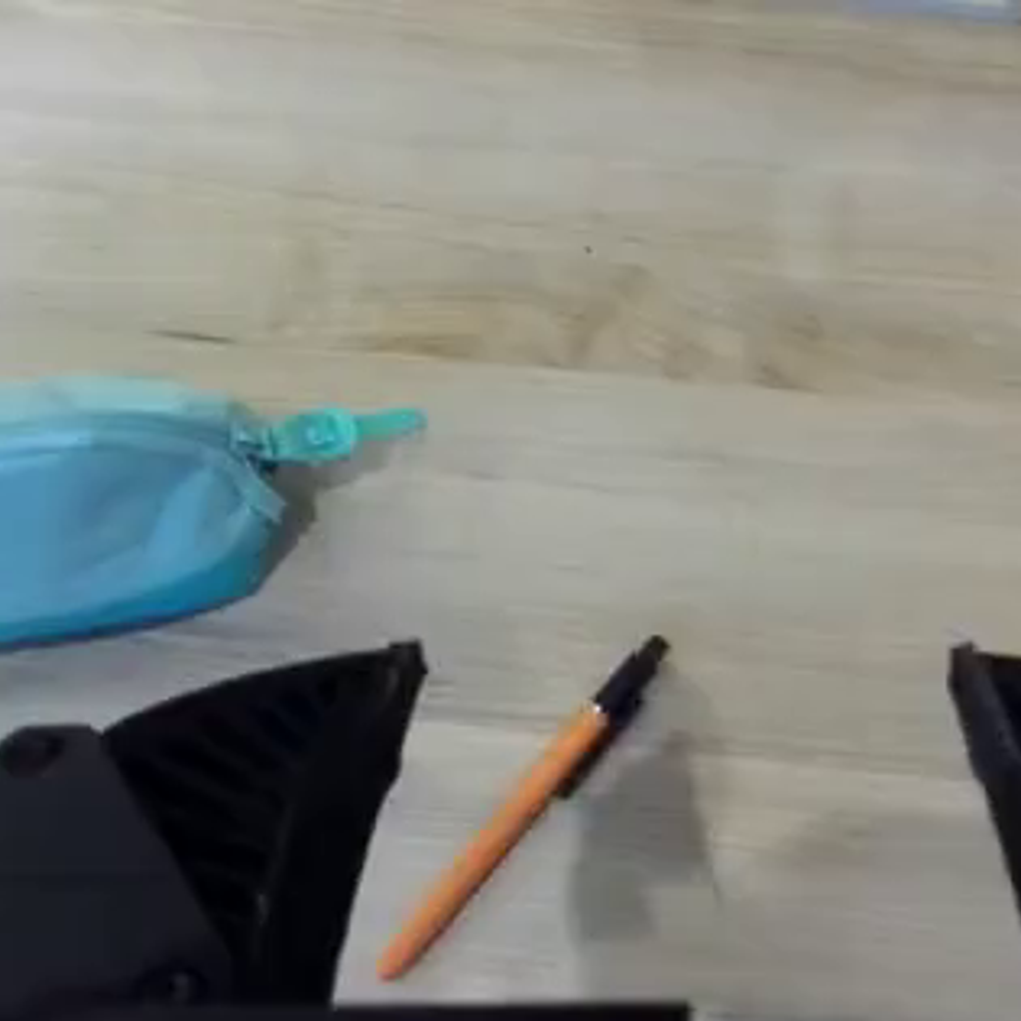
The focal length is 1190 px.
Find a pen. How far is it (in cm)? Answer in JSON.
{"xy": [601, 717], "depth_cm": 40.6}
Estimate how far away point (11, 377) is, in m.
0.46
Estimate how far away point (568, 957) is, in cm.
39.6
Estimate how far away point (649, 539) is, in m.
0.43
